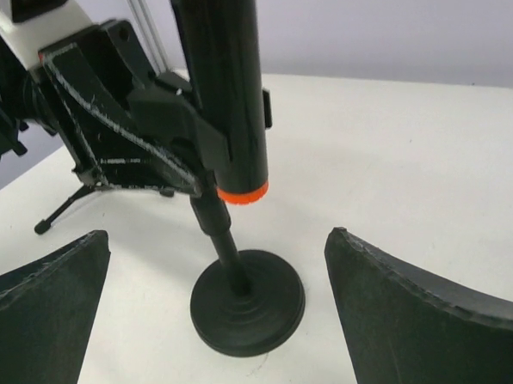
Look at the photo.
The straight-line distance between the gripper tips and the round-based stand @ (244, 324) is eight inches.
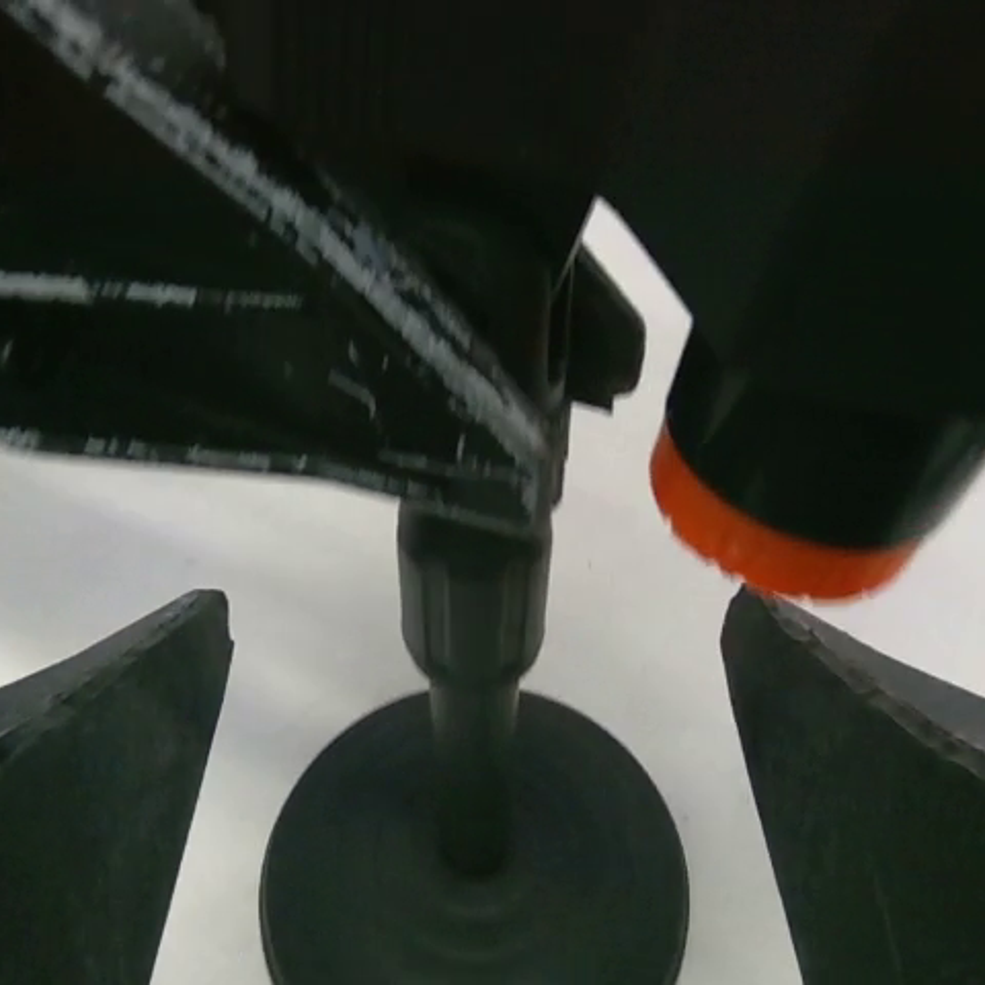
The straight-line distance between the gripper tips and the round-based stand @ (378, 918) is four inches.
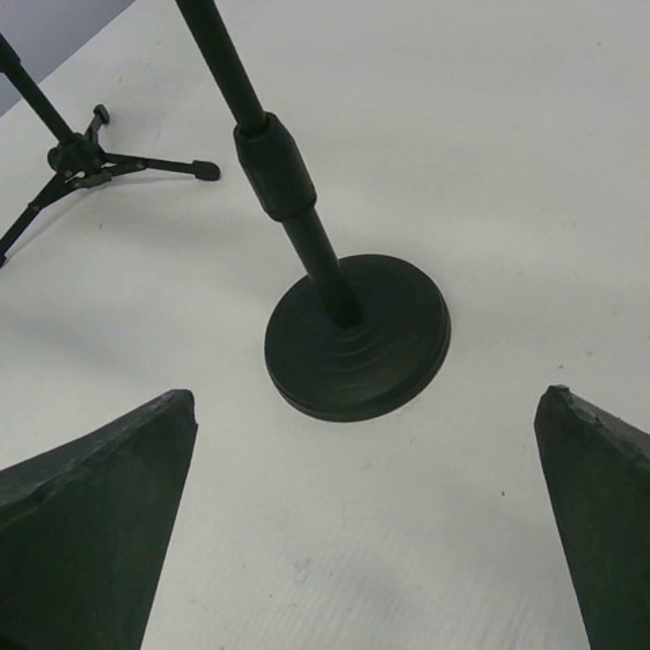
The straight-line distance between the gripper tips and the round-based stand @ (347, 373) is seven inches.
